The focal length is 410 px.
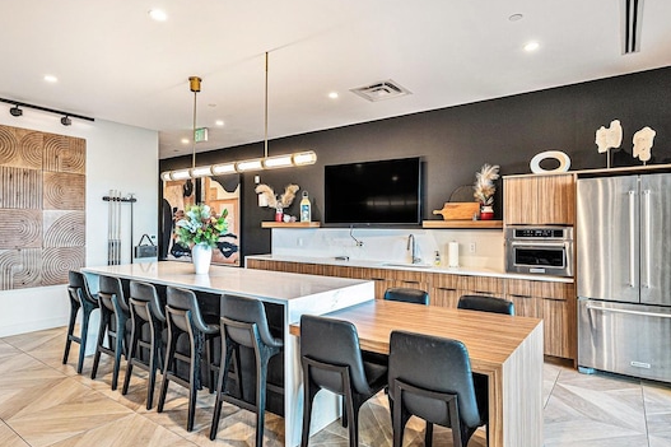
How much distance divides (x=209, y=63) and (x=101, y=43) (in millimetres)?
852

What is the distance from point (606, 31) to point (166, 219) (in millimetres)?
8402

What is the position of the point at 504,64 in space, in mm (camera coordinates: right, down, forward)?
(1539, -1449, 3694)

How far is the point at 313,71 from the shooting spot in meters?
3.89

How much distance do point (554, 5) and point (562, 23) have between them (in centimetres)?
30

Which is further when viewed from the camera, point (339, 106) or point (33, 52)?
point (339, 106)

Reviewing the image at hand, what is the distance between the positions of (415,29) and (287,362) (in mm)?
2519

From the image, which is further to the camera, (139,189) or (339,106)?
(139,189)

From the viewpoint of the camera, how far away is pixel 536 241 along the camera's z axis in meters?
4.12

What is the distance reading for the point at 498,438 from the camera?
1.77 m

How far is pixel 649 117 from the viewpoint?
3905mm

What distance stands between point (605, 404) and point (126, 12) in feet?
14.8

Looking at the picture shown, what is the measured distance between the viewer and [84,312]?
396cm

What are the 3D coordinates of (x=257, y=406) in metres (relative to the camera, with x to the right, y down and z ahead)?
(-0.47, 1.10, 2.53)

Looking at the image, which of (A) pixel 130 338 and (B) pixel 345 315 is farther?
(A) pixel 130 338

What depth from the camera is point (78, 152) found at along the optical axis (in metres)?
5.63

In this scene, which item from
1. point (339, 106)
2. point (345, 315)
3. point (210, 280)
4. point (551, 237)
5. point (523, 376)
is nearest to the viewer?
point (523, 376)

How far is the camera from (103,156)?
5909 millimetres

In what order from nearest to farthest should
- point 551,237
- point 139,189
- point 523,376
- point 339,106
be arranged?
1. point 523,376
2. point 551,237
3. point 339,106
4. point 139,189

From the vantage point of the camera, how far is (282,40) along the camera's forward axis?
127 inches

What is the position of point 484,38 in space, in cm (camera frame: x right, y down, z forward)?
(116, -144, 317)

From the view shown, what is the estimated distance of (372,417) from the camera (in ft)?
9.94

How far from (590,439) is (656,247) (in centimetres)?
176
